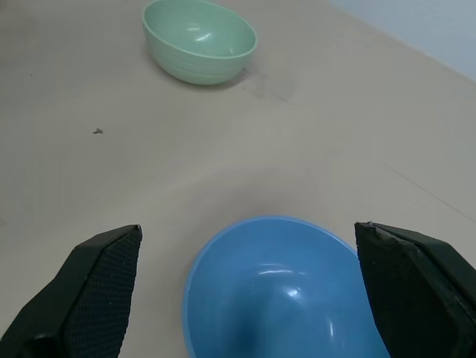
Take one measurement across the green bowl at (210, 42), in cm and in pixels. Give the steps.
True size ~ 12.2 cm
Opposite edges: (147, 42), (256, 42)
Size in pixels = 256 - 147 = 109 px
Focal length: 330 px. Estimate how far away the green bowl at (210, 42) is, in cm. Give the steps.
Distance from the camera = focal length * true size / size in pixels = 330 * 12.2 / 109 = 36.9 cm
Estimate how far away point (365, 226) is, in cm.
9.5
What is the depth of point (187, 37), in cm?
39.8
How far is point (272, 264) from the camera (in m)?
0.236
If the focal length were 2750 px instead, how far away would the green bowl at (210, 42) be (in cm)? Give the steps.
Distance from the camera = focal length * true size / size in pixels = 2750 * 12.2 / 109 = 307.8 cm
